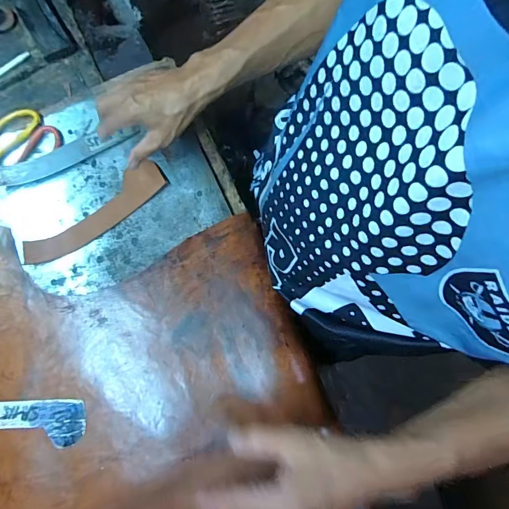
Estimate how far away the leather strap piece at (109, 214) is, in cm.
49.8
